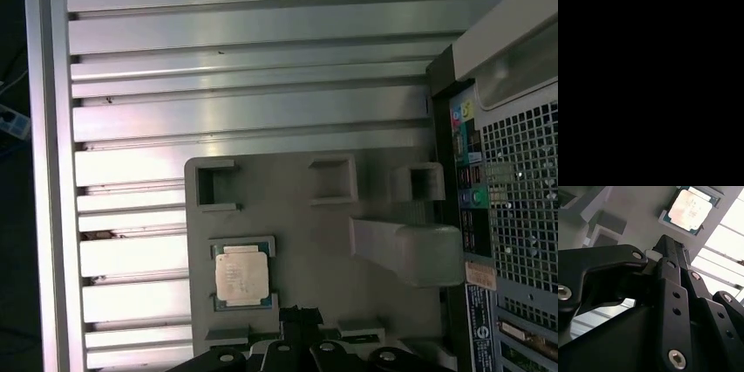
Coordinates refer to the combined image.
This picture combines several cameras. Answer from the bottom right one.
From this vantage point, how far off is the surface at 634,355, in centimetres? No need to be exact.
7
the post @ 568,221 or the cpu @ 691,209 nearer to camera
post
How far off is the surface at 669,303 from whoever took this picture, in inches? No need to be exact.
3
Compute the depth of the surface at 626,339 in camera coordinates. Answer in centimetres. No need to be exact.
7
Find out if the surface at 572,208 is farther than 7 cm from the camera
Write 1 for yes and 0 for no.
1
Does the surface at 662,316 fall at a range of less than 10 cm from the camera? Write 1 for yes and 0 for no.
1
